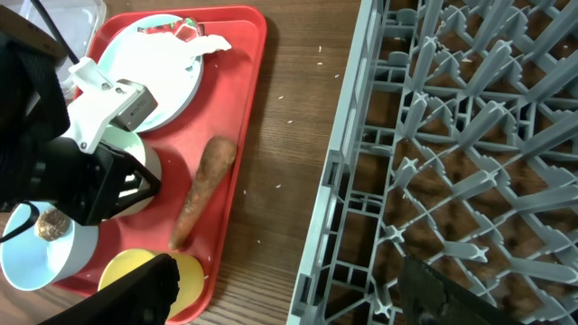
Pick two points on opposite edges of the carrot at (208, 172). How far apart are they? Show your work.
Actual span ~ 12.9 cm
Edges: (172, 234), (228, 139)
Span in pixels = sqrt((228 - 172)**2 + (234 - 139)**2) = 110 px
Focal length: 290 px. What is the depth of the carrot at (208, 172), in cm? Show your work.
Depth = focal length * actual span / span in pixels = 290 * 12.9 / 110 = 34.0 cm
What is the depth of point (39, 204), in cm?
38.9
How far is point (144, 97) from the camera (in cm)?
26.8
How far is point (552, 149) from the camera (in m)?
0.27
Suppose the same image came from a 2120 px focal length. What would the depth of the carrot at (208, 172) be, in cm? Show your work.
Depth = focal length * actual span / span in pixels = 2120 * 12.9 / 110 = 248.6 cm
